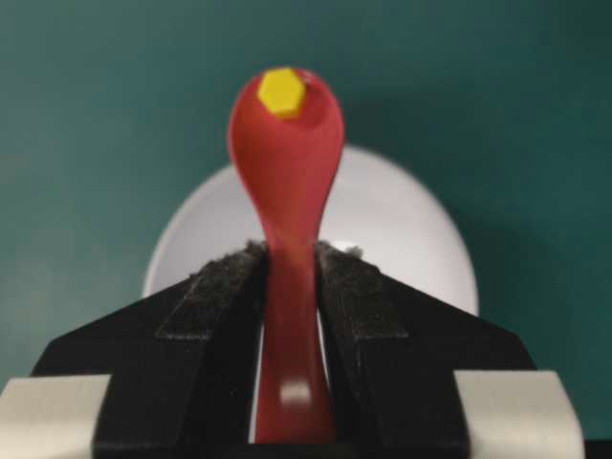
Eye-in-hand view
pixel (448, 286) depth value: 11 in
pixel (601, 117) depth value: 14 in
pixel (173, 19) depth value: 16 in
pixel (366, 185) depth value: 12 in
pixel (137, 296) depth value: 14 in
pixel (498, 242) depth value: 14 in
